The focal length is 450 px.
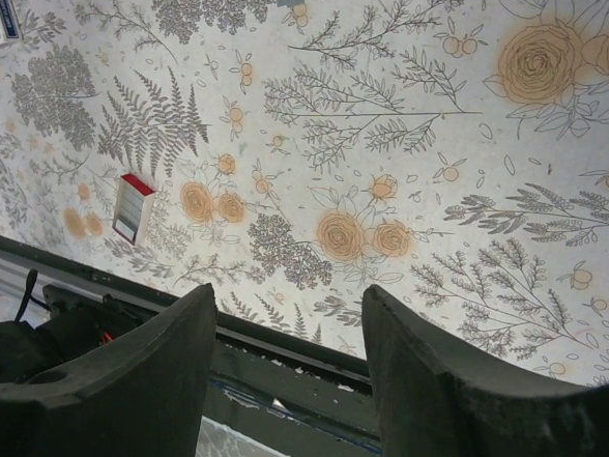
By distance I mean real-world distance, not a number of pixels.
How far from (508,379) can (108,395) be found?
61mm

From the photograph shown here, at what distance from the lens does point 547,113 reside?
255 mm

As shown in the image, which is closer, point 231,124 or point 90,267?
point 231,124

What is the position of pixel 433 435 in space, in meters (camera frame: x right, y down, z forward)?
(0.022, 0.035, 0.075)

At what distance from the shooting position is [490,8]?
252 millimetres

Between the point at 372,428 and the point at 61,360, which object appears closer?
the point at 372,428

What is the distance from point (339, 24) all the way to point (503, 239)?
175 mm

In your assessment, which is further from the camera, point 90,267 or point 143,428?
point 90,267

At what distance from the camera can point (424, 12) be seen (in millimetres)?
269

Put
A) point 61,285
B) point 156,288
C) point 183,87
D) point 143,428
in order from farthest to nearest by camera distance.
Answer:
point 61,285
point 156,288
point 183,87
point 143,428

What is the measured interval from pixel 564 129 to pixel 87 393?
10.68 inches

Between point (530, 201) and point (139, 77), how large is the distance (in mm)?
334

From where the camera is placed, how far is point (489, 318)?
12.27 inches

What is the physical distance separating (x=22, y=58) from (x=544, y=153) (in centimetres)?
51.3

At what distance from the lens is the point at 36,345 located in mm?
483

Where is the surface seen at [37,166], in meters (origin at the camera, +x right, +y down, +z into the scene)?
(-0.324, -0.075, 0.532)

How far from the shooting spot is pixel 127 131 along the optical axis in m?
0.431

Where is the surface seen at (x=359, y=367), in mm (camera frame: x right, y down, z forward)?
(48, 122, 391)

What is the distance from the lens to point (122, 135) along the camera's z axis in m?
0.437

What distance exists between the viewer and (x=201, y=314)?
0.408 ft

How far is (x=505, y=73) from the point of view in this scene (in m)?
0.258

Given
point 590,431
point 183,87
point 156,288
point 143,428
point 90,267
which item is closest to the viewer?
point 590,431

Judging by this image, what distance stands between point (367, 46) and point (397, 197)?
0.334 ft
